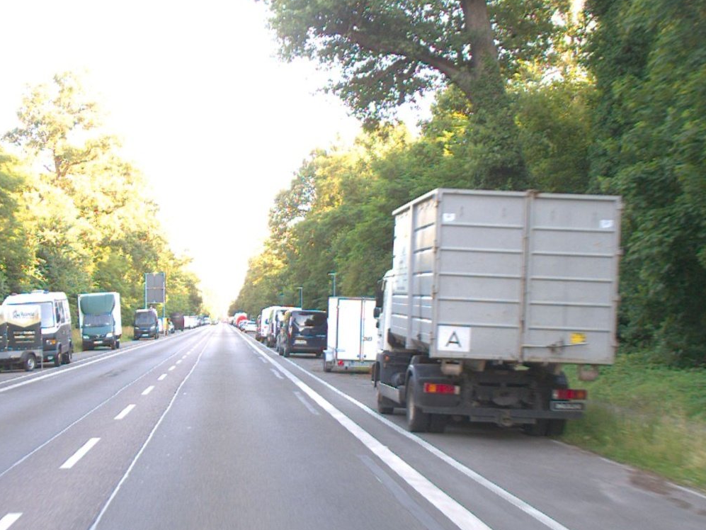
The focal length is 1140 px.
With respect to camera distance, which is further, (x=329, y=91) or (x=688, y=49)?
(x=329, y=91)

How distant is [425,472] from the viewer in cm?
1211

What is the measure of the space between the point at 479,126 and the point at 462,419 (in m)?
22.9

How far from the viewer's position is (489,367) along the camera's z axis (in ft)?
57.0

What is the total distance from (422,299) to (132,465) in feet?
17.4

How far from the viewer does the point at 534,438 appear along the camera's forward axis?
53.4ft

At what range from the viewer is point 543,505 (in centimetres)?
1007

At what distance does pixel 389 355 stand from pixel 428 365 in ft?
9.73

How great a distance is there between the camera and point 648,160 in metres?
28.1

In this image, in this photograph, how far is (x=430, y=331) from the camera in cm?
1524

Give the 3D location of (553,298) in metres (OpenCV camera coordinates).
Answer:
(2.54, 0.41, 14.82)

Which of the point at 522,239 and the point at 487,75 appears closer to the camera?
the point at 522,239

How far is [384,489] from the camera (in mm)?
10712

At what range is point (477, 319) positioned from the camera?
48.2 feet

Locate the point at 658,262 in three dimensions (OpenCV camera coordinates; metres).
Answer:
(7.02, -0.04, 27.21)

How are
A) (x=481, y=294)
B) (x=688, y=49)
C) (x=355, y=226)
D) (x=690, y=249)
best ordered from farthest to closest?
1. (x=355, y=226)
2. (x=690, y=249)
3. (x=688, y=49)
4. (x=481, y=294)

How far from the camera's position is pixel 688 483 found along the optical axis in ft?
39.2

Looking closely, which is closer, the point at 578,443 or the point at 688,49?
the point at 578,443

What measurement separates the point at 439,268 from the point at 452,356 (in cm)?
107

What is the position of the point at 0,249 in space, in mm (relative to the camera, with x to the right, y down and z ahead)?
(-20222, -865, 64301)

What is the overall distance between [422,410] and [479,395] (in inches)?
36.9

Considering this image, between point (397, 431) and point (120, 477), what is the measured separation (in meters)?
6.20

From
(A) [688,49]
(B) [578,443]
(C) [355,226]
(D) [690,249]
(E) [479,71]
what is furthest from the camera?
(C) [355,226]
